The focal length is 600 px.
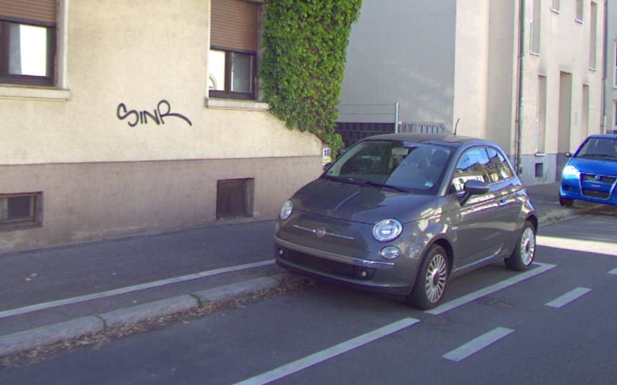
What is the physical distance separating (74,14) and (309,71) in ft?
13.9

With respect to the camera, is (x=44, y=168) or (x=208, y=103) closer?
(x=44, y=168)

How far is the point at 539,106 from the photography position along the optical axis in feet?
59.7

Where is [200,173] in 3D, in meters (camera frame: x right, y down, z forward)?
(-1.54, -0.25, 8.52)

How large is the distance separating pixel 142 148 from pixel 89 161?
84cm

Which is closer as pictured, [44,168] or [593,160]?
[44,168]

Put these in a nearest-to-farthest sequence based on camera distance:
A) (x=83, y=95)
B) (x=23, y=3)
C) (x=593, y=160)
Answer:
(x=23, y=3) < (x=83, y=95) < (x=593, y=160)

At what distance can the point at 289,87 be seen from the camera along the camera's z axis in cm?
963

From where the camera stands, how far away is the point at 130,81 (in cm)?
747

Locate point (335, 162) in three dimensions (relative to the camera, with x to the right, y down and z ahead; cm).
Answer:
(28, -32, 680)

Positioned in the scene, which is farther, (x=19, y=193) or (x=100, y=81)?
(x=100, y=81)

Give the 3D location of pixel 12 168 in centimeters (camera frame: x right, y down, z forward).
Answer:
(-327, -23, 627)

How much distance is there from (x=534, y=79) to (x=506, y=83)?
4.10ft

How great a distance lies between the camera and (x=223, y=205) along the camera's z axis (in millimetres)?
9369

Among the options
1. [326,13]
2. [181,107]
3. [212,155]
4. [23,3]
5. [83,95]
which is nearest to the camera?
[23,3]

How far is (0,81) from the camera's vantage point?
20.3 ft

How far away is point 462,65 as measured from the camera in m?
15.8

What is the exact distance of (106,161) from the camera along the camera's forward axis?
7267mm

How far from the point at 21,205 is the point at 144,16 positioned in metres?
2.82

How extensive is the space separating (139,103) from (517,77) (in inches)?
472

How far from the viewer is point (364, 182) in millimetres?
6102

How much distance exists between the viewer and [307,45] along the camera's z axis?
9.74 meters

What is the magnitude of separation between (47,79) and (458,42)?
448 inches
